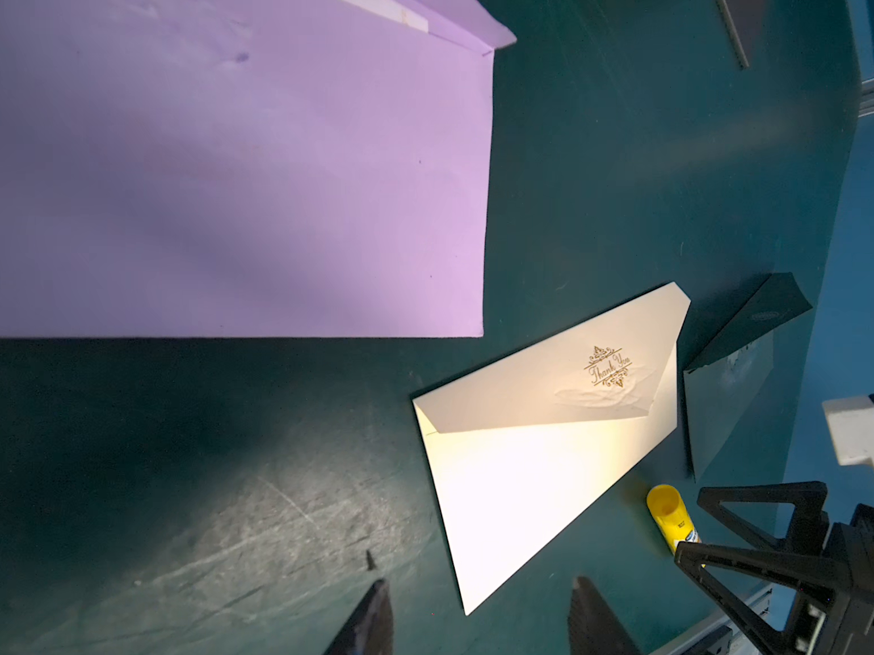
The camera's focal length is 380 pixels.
Mirror this picture across its vertical midline: is the purple envelope at (218, 167) now right or left of centre? Format: JSON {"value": "right"}
Measuring how far the yellow glue stick at (664, 498) is from the purple envelope at (218, 167), with the tape's end hooked on the purple envelope at (218, 167), which way does the tape run across the photo: right or left? Format: JSON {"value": "right"}
If this image loads line by line from the top down, which of the yellow glue stick at (664, 498) or the purple envelope at (218, 167) appears on screen first? Format: JSON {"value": "the purple envelope"}
